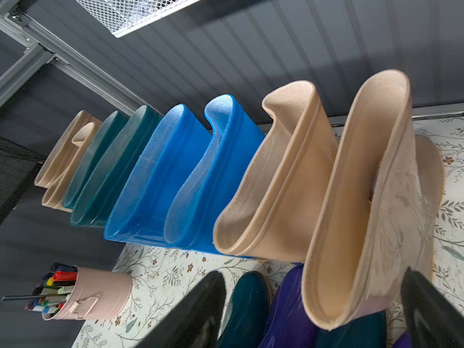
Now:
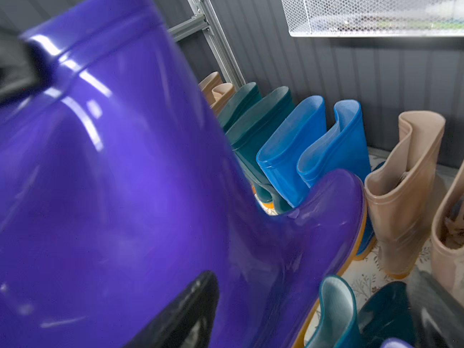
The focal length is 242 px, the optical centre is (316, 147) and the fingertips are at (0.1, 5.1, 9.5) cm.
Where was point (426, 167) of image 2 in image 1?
[309, 154]
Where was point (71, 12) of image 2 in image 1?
out of view
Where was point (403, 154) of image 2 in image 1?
[273, 154]
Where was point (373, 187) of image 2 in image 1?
[229, 234]
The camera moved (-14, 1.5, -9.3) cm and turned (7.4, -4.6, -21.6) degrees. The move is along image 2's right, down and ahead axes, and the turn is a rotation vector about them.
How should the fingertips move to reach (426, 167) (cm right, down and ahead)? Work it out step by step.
Match in image 1: (309, 154)
Lens distortion: small
Without the rotation = (309, 154) rotated by (-7.4, 4.6, 21.6) degrees = (320, 185)
Parallax in x = 320 − 426 = -106 px
Pixels from centre = 320 − 316 = 4 px
Depth = (focal length × move right − pixels from centre × move ahead) / parallax = (242 × (-14) − 4 × (-9.3)) / (-106) = (-3388 − (-37.2)) / (-106) = -3350.8 / (-106) = 31.6 cm
Right of the camera ≈ 14.4 cm
Down from the camera ≈ 2.4 cm
From the fingertips = (right, down, depth) − fingertips = (14.4, 2.4, 31.6) − (0.1, 5.1, 9.5) = (14.3, -2.7, 22.1) cm
Between the fingers? no
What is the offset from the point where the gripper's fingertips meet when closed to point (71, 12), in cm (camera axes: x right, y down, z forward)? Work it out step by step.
Match in image 1: out of view, so can't triangulate
Depth ≈ 9.4 cm
Right of the camera ≈ -9.5 cm
Down from the camera ≈ -4.9 cm
From the fingertips = (right, down, depth) − fingertips = (-9.5, -4.9, 9.4) − (0.1, 5.1, 9.5) = (-9.6, -10.0, -0.1) cm
Between the fingers? no
